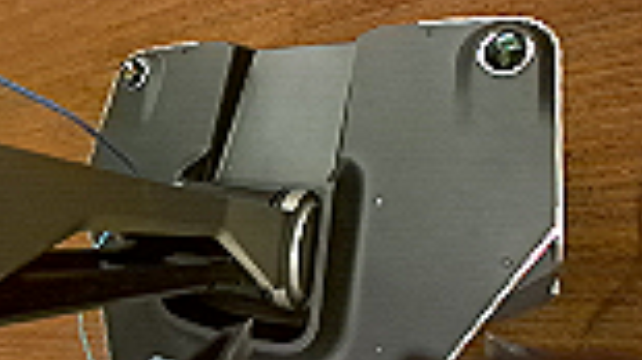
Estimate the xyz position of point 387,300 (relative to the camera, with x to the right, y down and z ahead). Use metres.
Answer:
(0.070, 0.127, 0.396)

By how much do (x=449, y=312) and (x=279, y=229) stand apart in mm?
190

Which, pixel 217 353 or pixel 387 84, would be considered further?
pixel 387 84

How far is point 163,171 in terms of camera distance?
0.535 meters

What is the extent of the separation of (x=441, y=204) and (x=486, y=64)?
0.557 ft

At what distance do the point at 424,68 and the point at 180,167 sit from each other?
35.3 centimetres

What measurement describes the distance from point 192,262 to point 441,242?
251 millimetres

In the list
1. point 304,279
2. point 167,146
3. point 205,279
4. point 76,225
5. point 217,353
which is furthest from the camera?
point 167,146

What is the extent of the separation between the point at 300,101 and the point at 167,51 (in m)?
0.249

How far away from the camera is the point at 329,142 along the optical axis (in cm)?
49.4

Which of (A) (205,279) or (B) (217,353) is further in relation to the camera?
(A) (205,279)

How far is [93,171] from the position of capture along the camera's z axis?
0.188 meters

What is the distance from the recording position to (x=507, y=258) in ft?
1.237

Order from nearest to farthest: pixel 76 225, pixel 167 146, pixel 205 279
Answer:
pixel 76 225 → pixel 205 279 → pixel 167 146

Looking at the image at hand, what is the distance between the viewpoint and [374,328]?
1.284 feet

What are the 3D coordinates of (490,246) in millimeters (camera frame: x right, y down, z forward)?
(172, 68, 385)

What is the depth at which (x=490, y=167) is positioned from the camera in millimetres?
407

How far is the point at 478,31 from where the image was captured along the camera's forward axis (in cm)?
45.0

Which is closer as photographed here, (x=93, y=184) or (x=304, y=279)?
(x=93, y=184)

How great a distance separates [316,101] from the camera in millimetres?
531

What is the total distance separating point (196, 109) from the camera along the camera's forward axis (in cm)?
54.9

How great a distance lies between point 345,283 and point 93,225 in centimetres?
27.7

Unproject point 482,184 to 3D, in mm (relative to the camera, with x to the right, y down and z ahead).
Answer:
(172, 4, 405)
